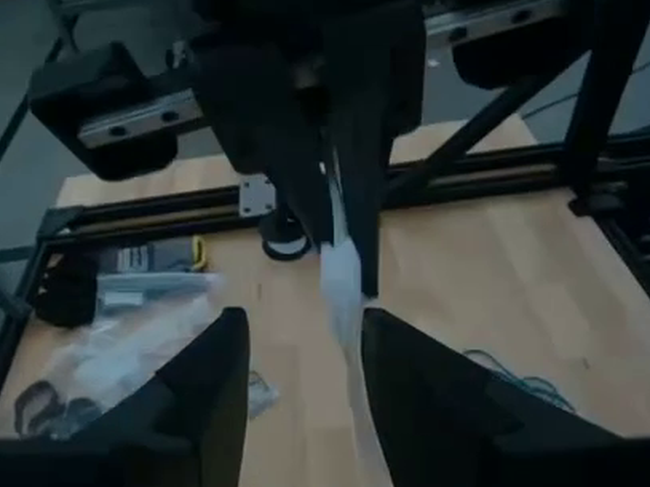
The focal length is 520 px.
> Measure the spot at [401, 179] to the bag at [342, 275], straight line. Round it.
Around 0.58 m.
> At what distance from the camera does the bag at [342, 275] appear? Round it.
0.14 m, roughly.
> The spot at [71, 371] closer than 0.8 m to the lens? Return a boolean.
true
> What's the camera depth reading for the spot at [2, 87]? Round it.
Depth: 2.82 m.
